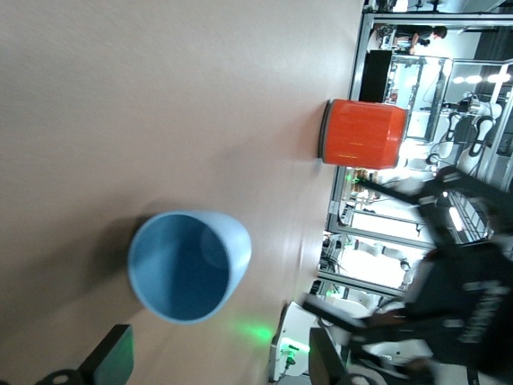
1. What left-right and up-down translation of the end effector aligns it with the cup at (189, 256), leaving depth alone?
left 3.8 centimetres, then up 1.6 centimetres
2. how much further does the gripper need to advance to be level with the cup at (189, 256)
about 14.9 centimetres
